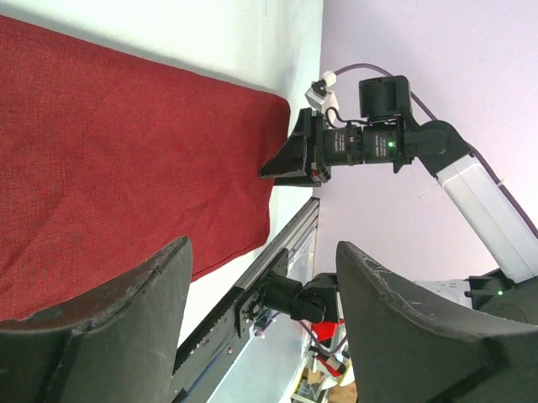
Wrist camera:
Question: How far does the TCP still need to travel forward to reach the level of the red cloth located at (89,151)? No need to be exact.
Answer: approximately 13cm

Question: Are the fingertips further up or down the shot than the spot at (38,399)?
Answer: up

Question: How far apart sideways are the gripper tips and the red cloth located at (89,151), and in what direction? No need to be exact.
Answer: left by 14cm

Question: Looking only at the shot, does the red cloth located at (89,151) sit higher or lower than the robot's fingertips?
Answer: higher

